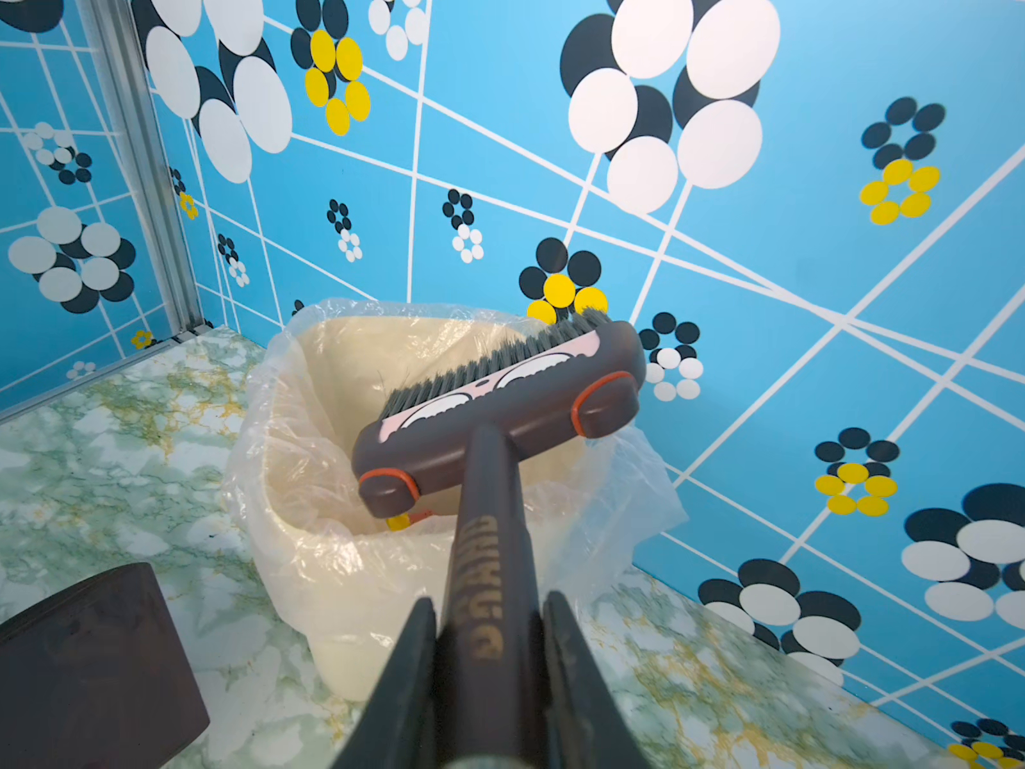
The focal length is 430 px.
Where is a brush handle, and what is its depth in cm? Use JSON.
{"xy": [492, 693], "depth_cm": 6.7}
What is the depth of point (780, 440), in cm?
39.7
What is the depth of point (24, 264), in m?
0.560
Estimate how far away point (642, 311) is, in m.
0.406
